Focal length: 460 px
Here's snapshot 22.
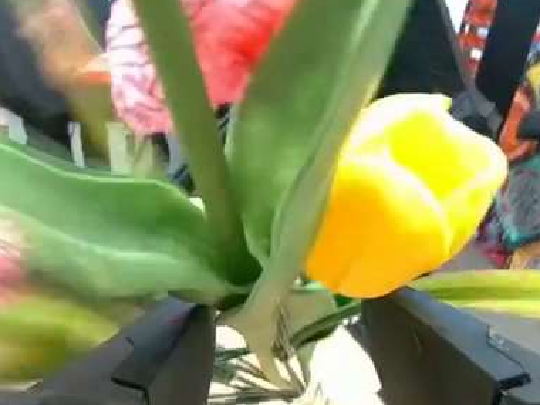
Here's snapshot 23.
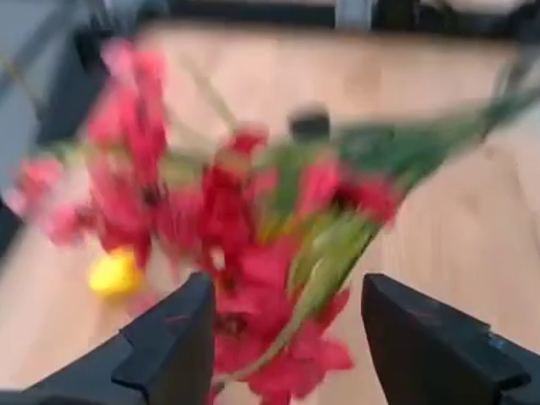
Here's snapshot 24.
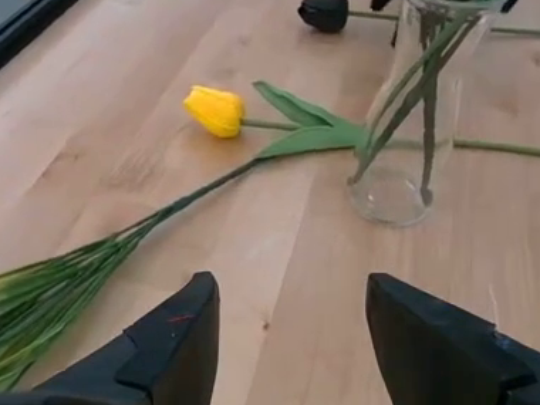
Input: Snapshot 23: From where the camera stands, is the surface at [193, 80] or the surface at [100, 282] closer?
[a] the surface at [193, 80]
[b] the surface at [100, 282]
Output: [b] the surface at [100, 282]
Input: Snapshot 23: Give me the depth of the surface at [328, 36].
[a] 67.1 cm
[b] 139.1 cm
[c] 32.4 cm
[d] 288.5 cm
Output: [a] 67.1 cm
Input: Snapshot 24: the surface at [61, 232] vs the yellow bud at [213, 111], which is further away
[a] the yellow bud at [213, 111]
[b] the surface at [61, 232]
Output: [a] the yellow bud at [213, 111]
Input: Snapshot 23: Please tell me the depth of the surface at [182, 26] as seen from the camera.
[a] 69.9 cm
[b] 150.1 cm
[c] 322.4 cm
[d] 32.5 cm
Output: [a] 69.9 cm
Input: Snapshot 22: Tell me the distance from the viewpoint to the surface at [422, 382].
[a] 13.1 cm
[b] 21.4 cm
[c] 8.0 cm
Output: [c] 8.0 cm
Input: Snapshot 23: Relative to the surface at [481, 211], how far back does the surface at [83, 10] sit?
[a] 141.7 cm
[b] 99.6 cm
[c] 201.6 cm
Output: [c] 201.6 cm
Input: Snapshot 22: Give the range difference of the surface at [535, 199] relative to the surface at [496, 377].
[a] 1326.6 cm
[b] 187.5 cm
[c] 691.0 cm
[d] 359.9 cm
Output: [b] 187.5 cm
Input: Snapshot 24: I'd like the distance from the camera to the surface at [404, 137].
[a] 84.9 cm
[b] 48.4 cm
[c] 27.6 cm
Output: [c] 27.6 cm
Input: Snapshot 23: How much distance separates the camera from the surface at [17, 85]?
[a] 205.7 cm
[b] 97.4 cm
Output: [a] 205.7 cm
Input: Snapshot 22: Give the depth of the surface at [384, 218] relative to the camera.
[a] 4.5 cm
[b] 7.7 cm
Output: [b] 7.7 cm
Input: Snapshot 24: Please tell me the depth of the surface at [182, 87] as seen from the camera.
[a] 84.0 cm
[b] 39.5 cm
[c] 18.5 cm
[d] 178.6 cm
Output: [b] 39.5 cm
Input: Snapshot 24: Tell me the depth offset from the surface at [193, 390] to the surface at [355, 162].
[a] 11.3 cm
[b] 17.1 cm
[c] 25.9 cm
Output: [c] 25.9 cm
